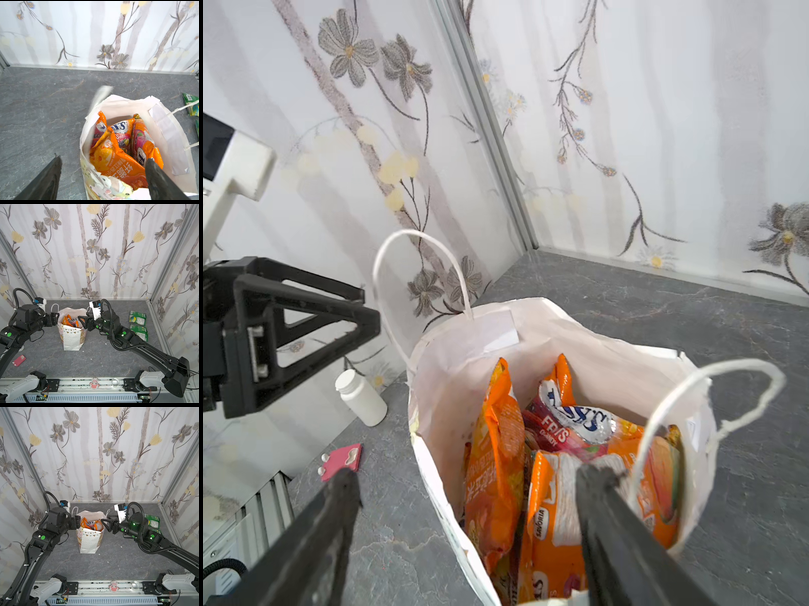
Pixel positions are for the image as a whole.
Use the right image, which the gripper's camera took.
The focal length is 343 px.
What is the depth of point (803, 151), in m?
0.41
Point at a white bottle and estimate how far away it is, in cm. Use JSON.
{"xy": [361, 395], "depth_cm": 61.7}
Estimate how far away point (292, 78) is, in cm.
53.8
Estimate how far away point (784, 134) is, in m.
0.42
